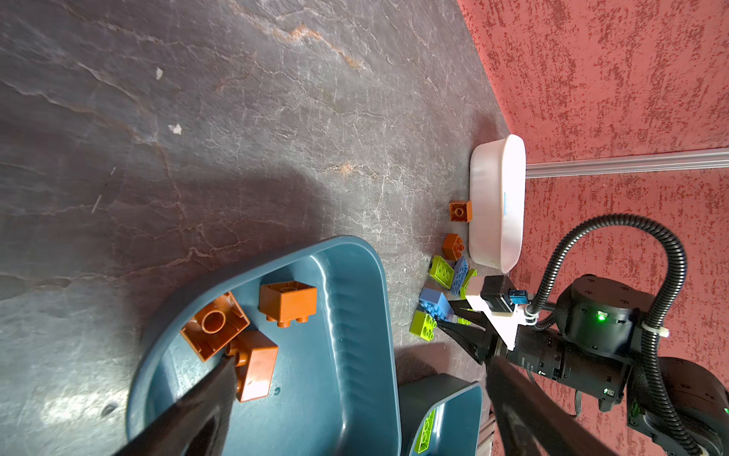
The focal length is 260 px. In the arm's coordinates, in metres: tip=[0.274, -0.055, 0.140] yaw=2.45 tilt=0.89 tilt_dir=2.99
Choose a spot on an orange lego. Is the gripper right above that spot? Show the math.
Orange lego: pixel (221, 320)
Going straight down, the gripper lands at: (240, 303)
Offset right in the image ≈ -0.011 m
Offset up in the image ≈ -0.008 m
Image right, in the arm's axes = (cos(yaw), sin(yaw)) = (cos(2.45), sin(2.45)) = (-0.770, 0.638)
Image up, in the arm's axes = (-sin(yaw), cos(yaw)) = (-0.638, -0.770)
Move = offset right * image right + offset up * image up = -0.011 * (-0.770, 0.638) + (-0.008) * (-0.638, -0.770) = (0.014, -0.001) m
New position = tip + move = (0.274, -0.055) + (0.014, -0.001) = (0.288, -0.056) m
Distance to move = sqrt(0.014^2 + (-0.001)^2) = 0.014 m
Lined up (within 0.02 m)? 0.014 < 0.02, so yes
